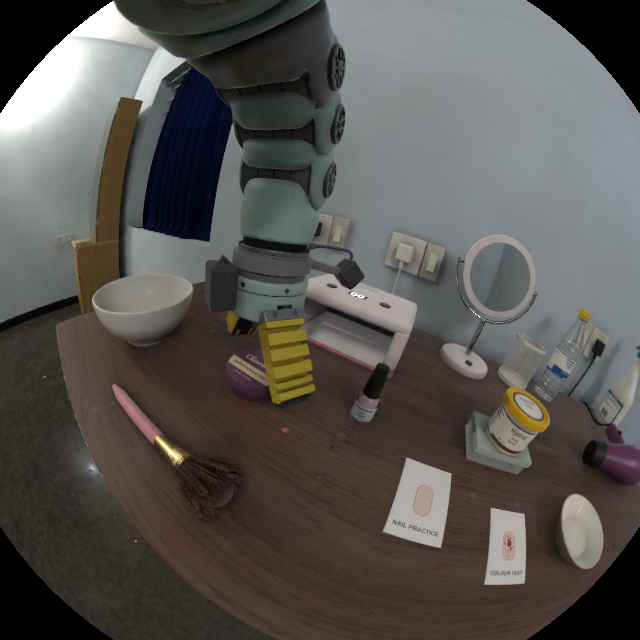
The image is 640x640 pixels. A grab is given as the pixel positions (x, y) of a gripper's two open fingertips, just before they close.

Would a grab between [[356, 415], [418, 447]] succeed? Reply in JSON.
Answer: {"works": false, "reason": "misses"}

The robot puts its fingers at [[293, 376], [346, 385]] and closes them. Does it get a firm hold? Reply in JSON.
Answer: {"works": false, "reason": "misses"}

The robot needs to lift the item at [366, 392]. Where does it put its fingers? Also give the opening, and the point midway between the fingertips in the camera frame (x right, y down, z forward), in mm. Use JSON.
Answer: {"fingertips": [[353, 385], [389, 400]], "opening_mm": 38, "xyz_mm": [50, 71, 212]}

